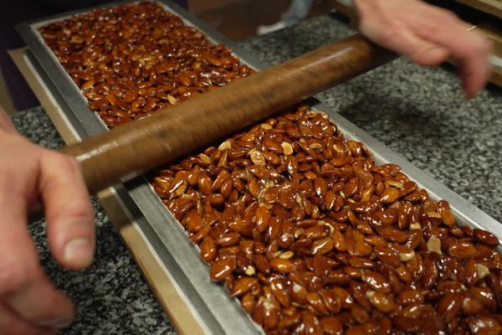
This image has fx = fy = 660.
[request] From the wooden rolling pin at [219, 113], how far is the spot at pixel [243, 263]? I need it in mm. A rough figure will do. Say it as you would aloud.
[reply] One hundred eighty-three millimetres
[request] Depth of the wooden rolling pin from the viewer? I need it in mm. A rough figure will do. Say it as you would aloud.
[reply] Seven hundred twenty-six millimetres
[request] From where the camera sits, does the spot at pixel [347, 163] lie nearer than the spot at pixel [243, 263]?
[reply] No
[request] So is the spot at pixel [473, 258] further from the camera than 2000 millimetres, would you say?
[reply] No
[request] camera to the spot at pixel [422, 123] distance pls
I need it in mm. A rough figure will do. Say it as you would aloud.
[reply] Nine hundred forty-five millimetres
